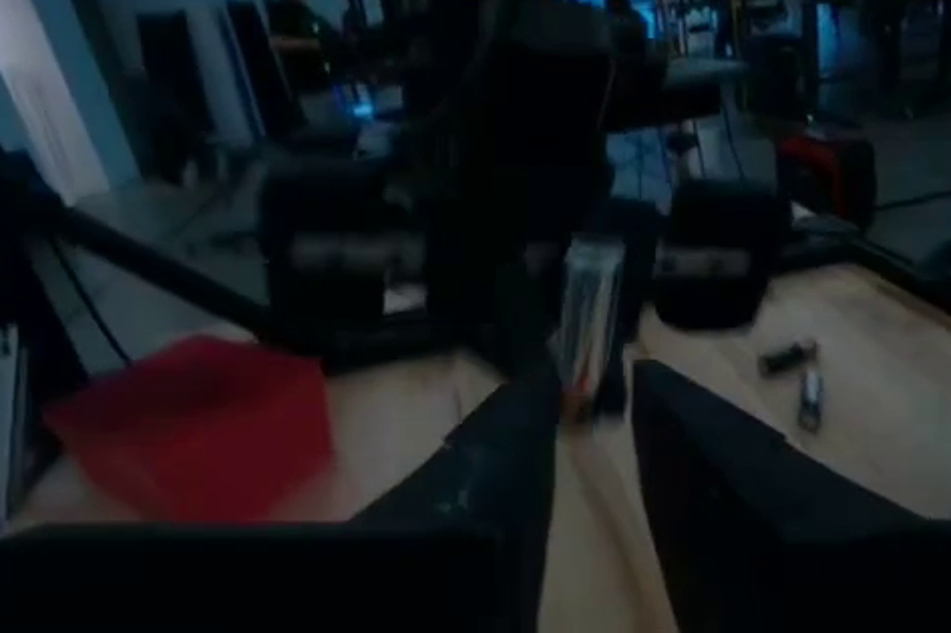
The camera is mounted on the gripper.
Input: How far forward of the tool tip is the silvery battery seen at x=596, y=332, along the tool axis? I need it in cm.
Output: About 5.2cm.
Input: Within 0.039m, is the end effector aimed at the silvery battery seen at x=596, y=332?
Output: Yes.
